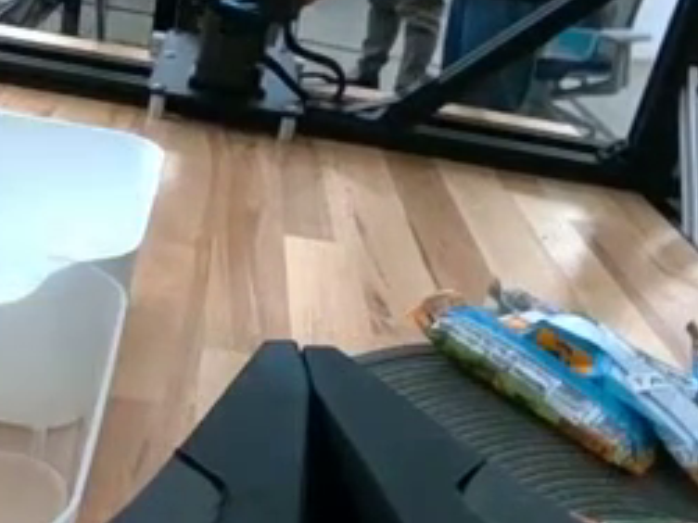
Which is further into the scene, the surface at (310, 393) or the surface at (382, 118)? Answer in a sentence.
From the camera's viewpoint, the farther of the surface at (310, 393) and the surface at (382, 118) is the surface at (382, 118).
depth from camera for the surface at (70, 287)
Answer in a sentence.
In this image, the depth of the surface at (70, 287) is roughly 12.0 in.
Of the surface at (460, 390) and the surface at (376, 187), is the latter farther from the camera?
Yep.
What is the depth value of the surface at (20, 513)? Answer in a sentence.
The camera is separated from the surface at (20, 513) by 12.1 in.
